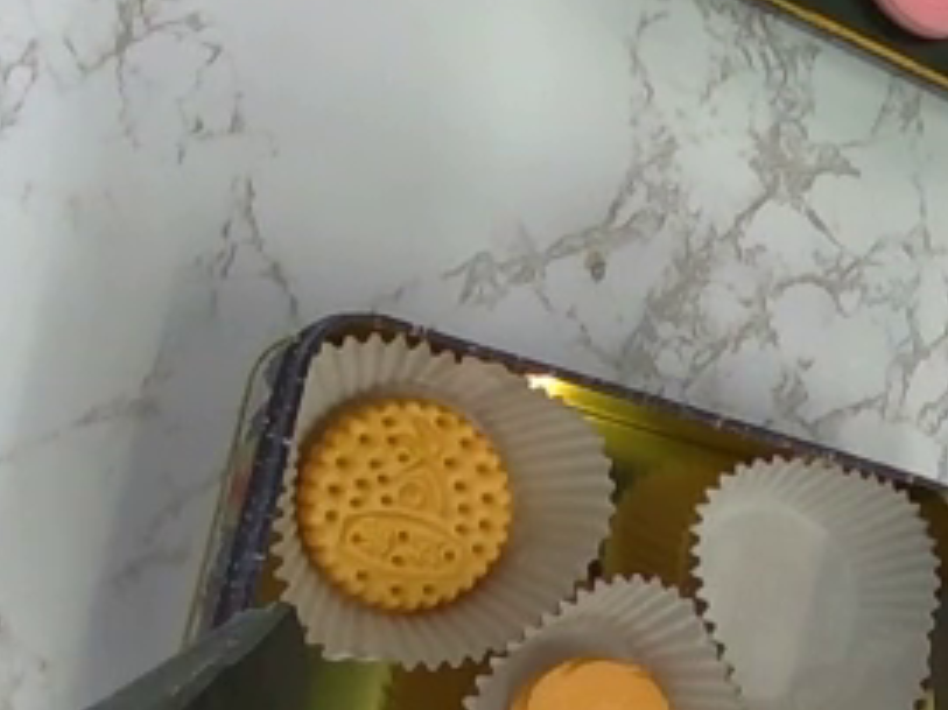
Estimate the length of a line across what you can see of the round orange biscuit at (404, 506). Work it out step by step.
True size ≈ 4.7 cm
Endpoints: (404, 400), (404, 610)
Size in pixels = 610 − 400 = 210 px
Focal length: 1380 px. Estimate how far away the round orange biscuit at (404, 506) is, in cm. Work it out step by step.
Distance from the camera = focal length × true size ÷ size in pixels = 1380 × 4.7 ÷ 210 = 30.9 cm
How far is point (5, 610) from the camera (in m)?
0.287
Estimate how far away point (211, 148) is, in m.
0.305
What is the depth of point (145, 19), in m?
0.299
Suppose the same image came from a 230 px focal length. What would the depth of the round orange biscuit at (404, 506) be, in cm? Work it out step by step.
Distance from the camera = focal length × true size ÷ size in pixels = 230 × 4.7 ÷ 210 = 5.1 cm
